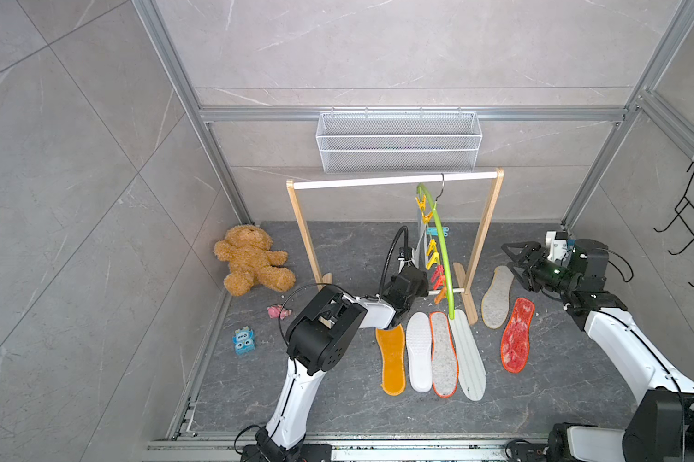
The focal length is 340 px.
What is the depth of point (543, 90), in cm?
90.6
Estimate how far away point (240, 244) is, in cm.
105.1
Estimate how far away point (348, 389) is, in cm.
85.7
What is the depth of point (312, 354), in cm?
55.9
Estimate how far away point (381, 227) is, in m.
1.219
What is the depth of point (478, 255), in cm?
87.9
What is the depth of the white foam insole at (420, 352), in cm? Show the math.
Physical span: about 22.2 cm
Edges: (420, 312), (420, 392)
Span in pixels = 392 - 312 = 80 px
Depth = focal length * physical span / span in pixels = 340 * 22.2 / 80 = 94.3 cm
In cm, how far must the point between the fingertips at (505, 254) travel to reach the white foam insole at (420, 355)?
34.8
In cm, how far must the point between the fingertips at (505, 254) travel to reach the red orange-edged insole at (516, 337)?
27.2
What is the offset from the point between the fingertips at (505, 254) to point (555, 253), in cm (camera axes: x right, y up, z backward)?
9.4, 0.5, 6.4
